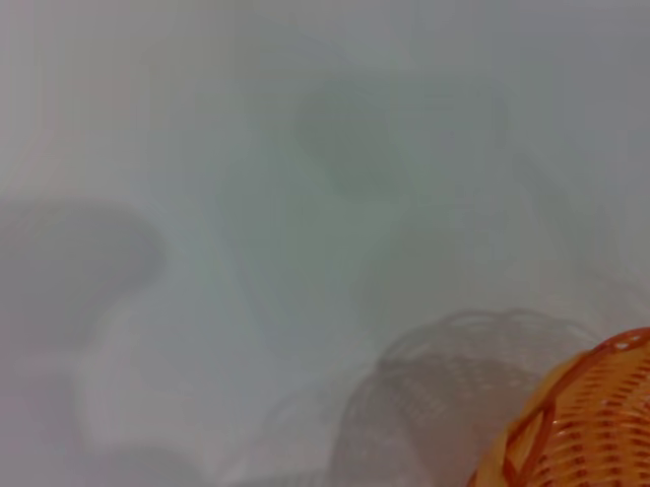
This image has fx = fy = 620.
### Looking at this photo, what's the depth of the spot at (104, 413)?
7.8 inches.

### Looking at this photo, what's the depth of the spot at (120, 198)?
8.6 inches.

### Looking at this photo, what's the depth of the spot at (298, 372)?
9.0 inches.

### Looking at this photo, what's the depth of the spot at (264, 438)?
8.6 inches.

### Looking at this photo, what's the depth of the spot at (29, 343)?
7.7 inches.

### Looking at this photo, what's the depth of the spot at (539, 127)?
12.3 inches.

